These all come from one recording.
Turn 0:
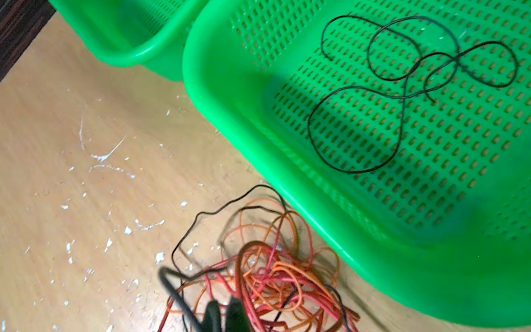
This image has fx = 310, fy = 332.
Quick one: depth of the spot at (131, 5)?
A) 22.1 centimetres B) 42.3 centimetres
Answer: B) 42.3 centimetres
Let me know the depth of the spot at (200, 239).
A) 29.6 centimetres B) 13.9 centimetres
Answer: A) 29.6 centimetres
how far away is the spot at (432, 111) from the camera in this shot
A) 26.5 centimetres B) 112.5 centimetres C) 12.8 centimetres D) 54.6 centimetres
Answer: A) 26.5 centimetres
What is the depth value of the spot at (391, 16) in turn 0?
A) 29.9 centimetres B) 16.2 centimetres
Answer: A) 29.9 centimetres
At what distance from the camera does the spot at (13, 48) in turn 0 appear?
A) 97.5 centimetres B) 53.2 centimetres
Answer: B) 53.2 centimetres
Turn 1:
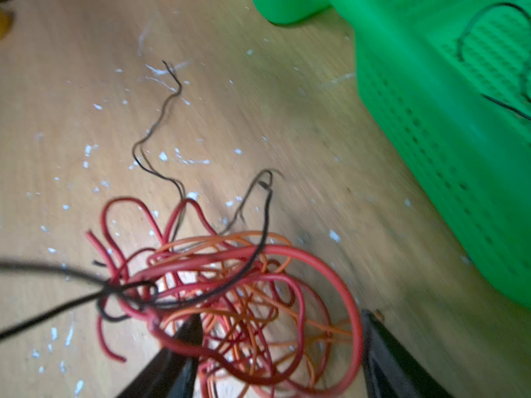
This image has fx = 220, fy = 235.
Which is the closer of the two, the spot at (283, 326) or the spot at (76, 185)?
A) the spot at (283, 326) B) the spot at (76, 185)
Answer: A) the spot at (283, 326)
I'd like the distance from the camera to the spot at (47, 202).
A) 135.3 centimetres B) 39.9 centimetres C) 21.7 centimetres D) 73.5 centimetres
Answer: C) 21.7 centimetres
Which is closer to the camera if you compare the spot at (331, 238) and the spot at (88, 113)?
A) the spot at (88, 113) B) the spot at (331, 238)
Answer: B) the spot at (331, 238)
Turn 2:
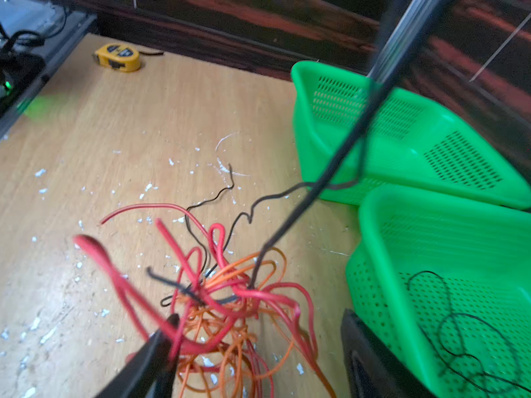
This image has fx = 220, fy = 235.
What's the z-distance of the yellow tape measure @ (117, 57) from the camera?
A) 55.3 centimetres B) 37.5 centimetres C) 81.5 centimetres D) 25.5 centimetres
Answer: B) 37.5 centimetres
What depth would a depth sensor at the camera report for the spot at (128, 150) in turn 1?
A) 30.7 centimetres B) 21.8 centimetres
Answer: B) 21.8 centimetres
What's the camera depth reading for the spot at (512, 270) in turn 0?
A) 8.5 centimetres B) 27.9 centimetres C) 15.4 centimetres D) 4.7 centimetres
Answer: C) 15.4 centimetres
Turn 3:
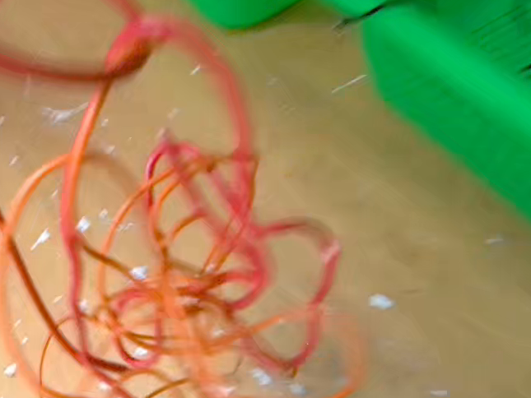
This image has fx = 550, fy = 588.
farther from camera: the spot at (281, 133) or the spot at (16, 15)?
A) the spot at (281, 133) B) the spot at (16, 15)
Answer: B) the spot at (16, 15)
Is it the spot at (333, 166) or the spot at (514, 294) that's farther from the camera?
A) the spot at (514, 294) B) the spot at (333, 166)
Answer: B) the spot at (333, 166)
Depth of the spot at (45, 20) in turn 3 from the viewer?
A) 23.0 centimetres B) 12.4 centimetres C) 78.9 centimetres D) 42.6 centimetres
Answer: D) 42.6 centimetres
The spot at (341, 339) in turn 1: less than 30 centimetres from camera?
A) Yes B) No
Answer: A) Yes
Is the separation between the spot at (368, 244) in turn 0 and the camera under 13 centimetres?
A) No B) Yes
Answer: A) No
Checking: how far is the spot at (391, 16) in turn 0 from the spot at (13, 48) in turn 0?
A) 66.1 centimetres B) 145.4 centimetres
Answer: A) 66.1 centimetres
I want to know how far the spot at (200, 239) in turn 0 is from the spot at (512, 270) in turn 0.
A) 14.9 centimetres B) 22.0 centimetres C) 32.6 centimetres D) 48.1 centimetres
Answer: B) 22.0 centimetres
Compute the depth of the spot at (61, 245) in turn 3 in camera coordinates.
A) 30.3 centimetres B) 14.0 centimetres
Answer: A) 30.3 centimetres
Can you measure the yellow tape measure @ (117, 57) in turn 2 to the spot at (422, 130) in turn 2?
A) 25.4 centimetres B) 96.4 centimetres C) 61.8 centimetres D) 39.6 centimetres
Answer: C) 61.8 centimetres
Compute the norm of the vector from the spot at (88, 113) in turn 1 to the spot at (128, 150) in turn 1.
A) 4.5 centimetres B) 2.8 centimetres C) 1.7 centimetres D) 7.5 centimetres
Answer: D) 7.5 centimetres
